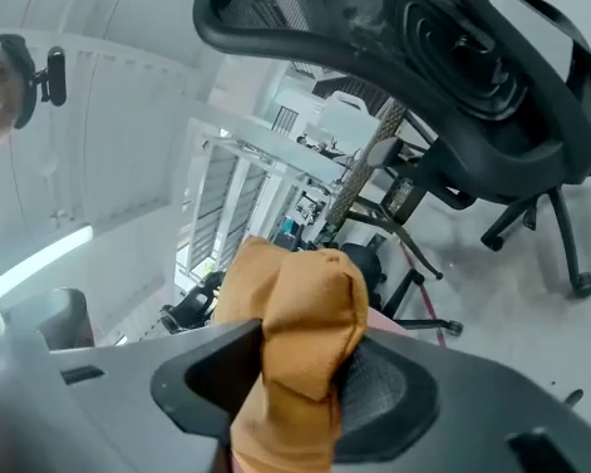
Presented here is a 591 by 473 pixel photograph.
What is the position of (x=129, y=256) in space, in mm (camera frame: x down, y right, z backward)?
(349, -2679, -2511)

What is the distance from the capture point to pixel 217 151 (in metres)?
1.759

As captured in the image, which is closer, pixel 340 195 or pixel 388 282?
pixel 340 195

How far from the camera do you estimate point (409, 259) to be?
121.9cm

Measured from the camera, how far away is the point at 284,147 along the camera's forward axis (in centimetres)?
191.0

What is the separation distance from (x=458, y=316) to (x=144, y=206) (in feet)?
11.677

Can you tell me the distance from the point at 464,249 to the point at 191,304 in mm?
1495

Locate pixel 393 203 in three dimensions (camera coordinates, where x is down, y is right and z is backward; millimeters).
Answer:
(-197, 598, -1065)

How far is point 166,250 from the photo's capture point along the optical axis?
3323mm

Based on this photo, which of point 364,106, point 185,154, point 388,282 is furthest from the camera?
point 185,154

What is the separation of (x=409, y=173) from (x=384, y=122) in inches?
12.23

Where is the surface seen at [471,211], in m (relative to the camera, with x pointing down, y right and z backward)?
(-0.130, 0.972, -0.812)

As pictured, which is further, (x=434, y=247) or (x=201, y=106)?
(x=201, y=106)

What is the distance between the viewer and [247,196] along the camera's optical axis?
6.830ft

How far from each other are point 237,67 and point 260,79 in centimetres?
130.3

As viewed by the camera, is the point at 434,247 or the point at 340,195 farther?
the point at 434,247

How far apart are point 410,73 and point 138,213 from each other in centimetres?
314.0

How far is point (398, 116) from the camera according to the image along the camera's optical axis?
1.863ft

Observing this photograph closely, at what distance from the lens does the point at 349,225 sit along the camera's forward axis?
7.497 ft

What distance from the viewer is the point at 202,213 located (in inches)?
84.93

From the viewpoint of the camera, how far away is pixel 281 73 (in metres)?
7.118

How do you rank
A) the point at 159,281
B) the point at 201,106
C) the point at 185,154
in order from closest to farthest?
1. the point at 201,106
2. the point at 185,154
3. the point at 159,281

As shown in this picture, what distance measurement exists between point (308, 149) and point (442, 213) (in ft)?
4.591
